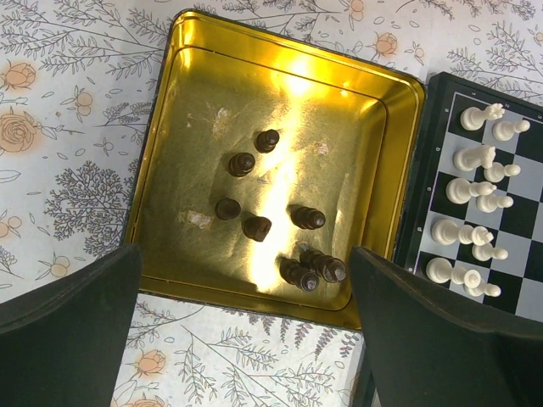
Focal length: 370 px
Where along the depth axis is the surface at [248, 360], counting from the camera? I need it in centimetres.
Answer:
26.9
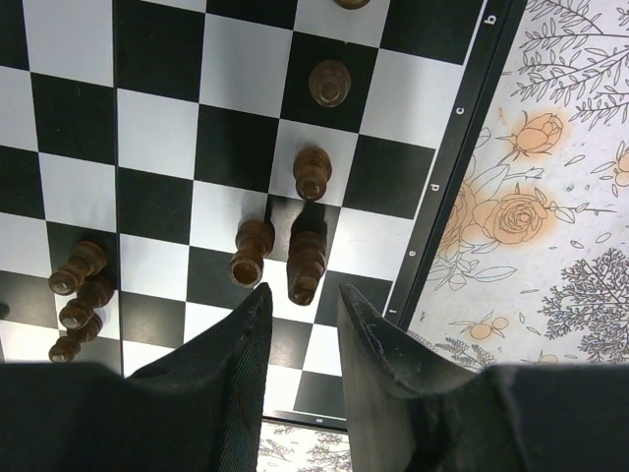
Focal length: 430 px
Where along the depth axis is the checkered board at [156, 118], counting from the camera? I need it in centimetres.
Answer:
16.5
